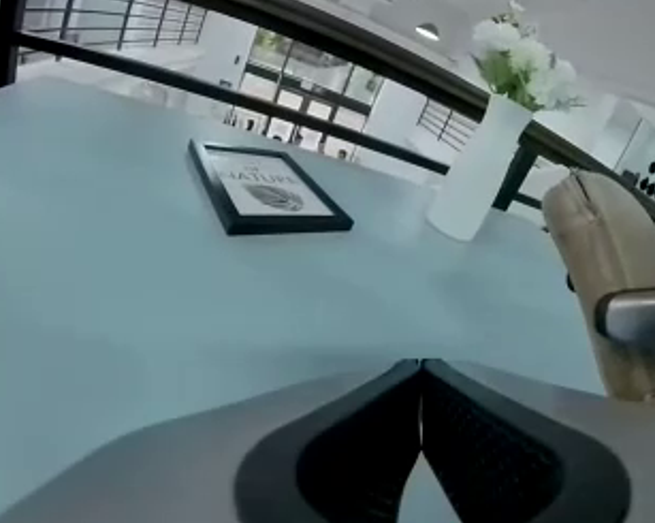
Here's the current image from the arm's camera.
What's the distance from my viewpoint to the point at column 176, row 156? Around 39.9 cm
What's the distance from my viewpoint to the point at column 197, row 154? Around 40.1 cm
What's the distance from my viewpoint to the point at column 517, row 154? Around 81.1 cm
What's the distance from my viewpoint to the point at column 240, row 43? Around 472.5 cm
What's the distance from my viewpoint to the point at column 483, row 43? Around 34.2 cm
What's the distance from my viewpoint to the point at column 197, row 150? Around 40.5 cm
